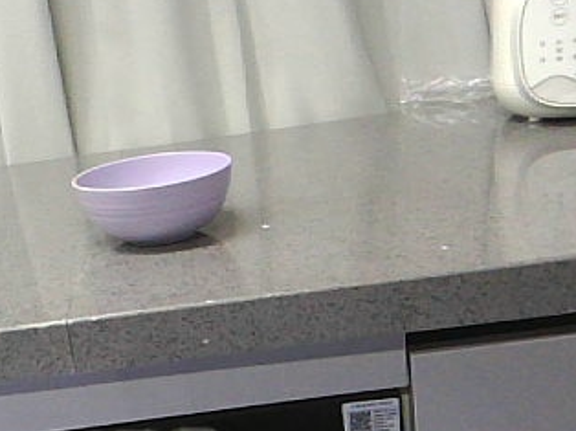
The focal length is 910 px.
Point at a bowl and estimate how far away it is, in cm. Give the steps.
Pixel: (144, 198)
Endpoints: (83, 206), (226, 191)
Size in pixels = sqrt((226 - 83)^2 + (206 - 191)^2) = 144 px
Real size ≈ 11.3 cm
Depth = focal length * real size / size in pixels = 910 * 11.3 / 144 = 71.4 cm
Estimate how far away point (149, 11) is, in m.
1.17
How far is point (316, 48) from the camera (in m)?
1.18
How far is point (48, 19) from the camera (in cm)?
116.1
